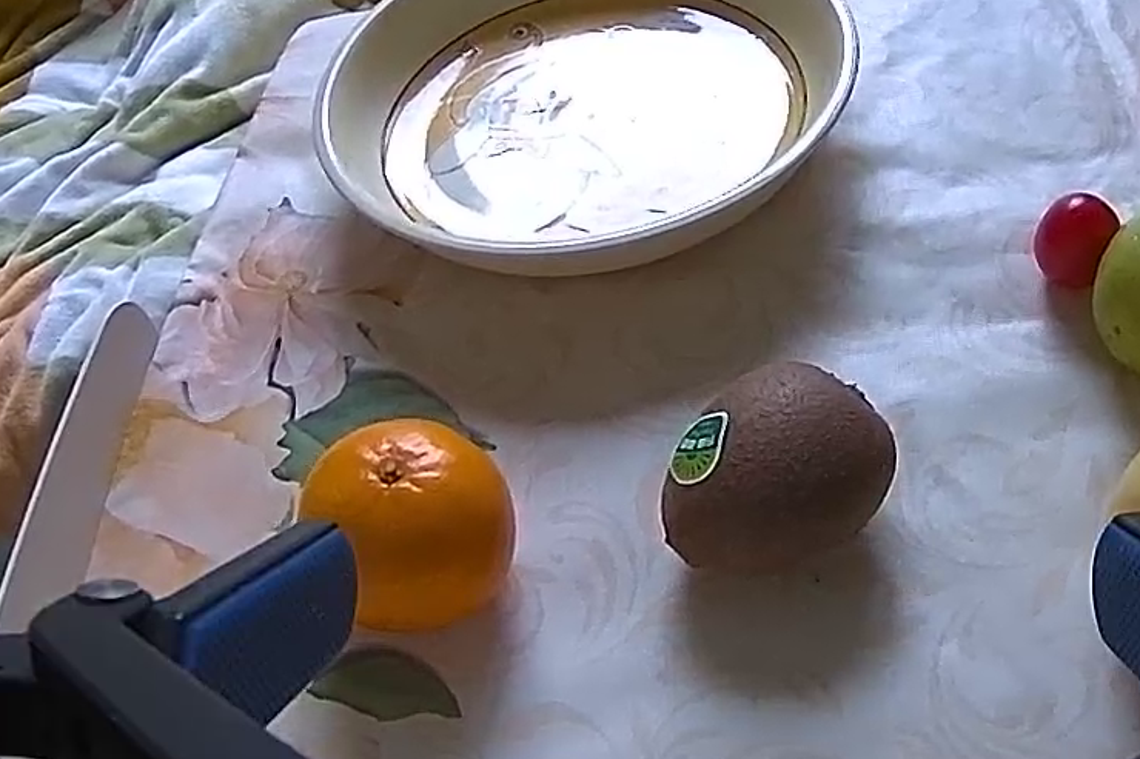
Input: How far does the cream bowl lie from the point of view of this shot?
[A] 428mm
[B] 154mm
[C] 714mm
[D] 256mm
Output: A
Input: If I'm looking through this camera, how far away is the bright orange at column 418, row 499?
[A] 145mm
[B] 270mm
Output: B
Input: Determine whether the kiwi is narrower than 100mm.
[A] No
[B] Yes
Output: B
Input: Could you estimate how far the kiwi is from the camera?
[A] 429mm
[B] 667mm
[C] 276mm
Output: C
